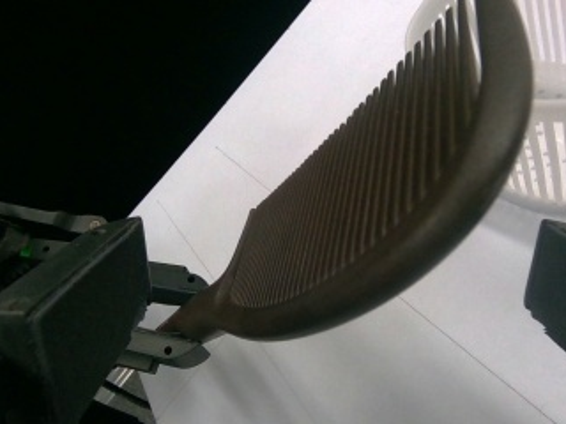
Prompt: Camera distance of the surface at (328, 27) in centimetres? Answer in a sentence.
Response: The estimated depth of the surface at (328, 27) from the camera is 43.0 centimetres.

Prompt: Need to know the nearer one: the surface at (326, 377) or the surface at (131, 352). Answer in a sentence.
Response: When the surface at (326, 377) and the surface at (131, 352) are compared by distance to the camera, the closer is the surface at (131, 352).

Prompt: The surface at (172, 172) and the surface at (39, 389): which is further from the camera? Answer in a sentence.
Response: Between the surface at (172, 172) and the surface at (39, 389), the greater distance from the camera belongs to the surface at (172, 172).

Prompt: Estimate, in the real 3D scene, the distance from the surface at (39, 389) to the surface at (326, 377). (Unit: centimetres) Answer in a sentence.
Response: A straight line from the surface at (39, 389) to the surface at (326, 377) would be 21.1 centimetres long.

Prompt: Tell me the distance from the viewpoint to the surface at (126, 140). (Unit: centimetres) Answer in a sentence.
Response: Measured from the camera, the surface at (126, 140) is 104.5 centimetres away.

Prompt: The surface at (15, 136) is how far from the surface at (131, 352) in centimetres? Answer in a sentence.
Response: Between the surface at (131, 352) and the surface at (15, 136), the distance is 95.9 centimetres.

